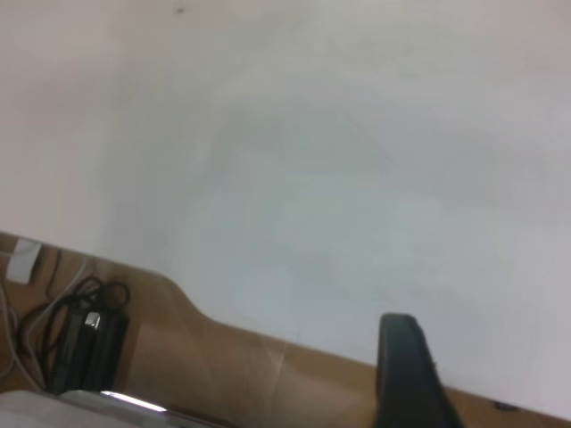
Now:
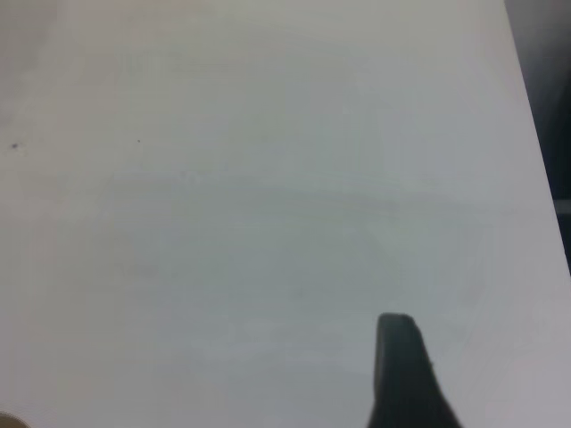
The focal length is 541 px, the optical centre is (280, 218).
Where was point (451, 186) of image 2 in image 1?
out of view
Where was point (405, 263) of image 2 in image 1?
out of view
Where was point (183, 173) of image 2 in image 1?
[347, 63]
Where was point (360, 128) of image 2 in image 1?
[561, 27]
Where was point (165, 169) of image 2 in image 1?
[328, 57]
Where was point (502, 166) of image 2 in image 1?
out of view
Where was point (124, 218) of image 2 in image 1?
[282, 107]
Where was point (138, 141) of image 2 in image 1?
[303, 21]
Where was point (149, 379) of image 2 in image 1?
[294, 274]
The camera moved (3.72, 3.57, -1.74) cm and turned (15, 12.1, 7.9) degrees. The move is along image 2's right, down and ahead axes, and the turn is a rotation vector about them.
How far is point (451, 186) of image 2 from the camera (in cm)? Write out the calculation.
Same point in image 1: out of view, so can't triangulate
Depth ≈ 52.3 cm
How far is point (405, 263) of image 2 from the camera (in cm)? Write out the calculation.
Same point in image 1: out of view, so can't triangulate
Depth ≈ 47.9 cm
